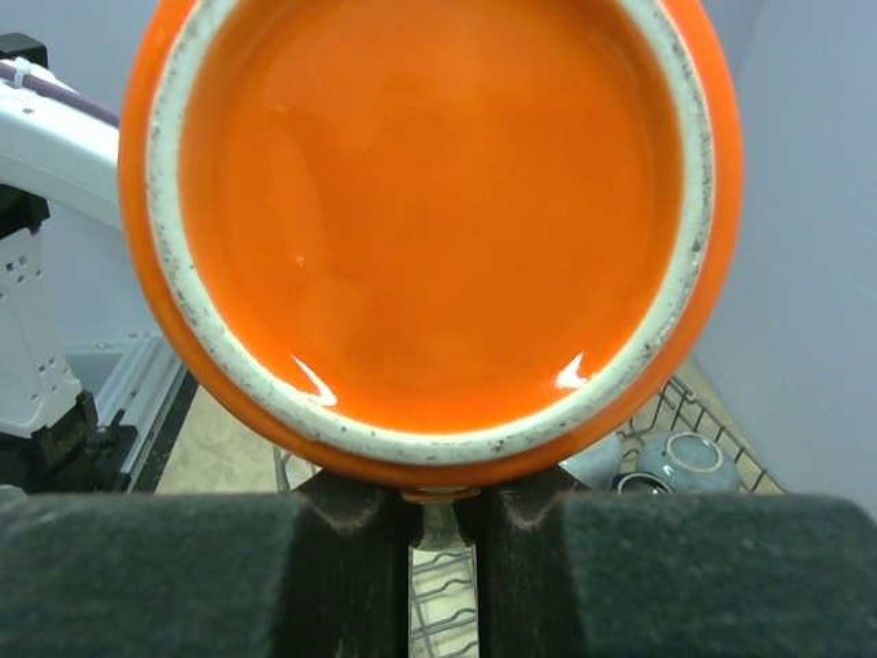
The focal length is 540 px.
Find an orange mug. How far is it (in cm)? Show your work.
Pixel: (430, 232)
Edges: (130, 246), (732, 246)
Apparent span = 732 - 130 = 602 px
Real span ≈ 7.9 cm
Distance = focal length * real span / apparent span = 540 * 7.9 / 602 = 7.1 cm
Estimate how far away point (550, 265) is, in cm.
7.7
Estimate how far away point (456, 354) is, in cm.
7.8
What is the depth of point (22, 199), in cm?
37.2
